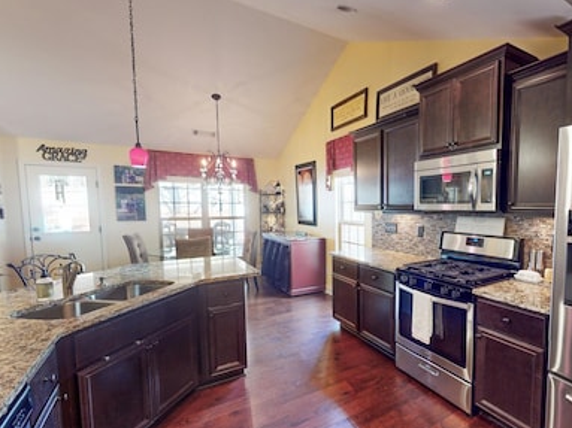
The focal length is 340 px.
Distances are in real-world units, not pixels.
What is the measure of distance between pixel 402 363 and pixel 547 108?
2.10m

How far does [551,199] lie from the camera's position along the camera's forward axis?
172 centimetres

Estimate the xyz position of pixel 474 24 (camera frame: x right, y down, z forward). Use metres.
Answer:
(1.31, -1.32, 2.16)

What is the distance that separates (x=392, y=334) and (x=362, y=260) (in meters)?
0.74

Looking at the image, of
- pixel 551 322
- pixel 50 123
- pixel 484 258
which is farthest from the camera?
pixel 50 123

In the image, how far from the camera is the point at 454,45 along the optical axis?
2762 millimetres

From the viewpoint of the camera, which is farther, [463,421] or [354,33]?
[354,33]

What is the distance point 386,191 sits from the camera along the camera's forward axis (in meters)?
3.20

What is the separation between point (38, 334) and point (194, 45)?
350 cm

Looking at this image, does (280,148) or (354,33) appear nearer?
(354,33)

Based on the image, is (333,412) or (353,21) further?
(353,21)

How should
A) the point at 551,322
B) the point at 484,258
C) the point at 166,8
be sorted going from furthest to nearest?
the point at 166,8 > the point at 484,258 > the point at 551,322

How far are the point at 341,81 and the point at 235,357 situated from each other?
3699 millimetres

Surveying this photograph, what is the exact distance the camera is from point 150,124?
579 cm

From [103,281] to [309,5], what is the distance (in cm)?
251

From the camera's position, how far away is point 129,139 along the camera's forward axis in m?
6.24

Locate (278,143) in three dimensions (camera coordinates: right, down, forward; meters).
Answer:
(-0.04, -1.31, 6.63)

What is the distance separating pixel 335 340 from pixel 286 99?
3.67 meters

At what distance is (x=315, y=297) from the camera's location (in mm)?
5007

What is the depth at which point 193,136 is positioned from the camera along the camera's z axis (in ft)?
20.5

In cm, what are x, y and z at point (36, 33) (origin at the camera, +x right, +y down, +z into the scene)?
(-238, -179, 410)

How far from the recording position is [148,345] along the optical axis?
7.23 ft

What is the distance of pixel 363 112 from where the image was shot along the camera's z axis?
162 inches
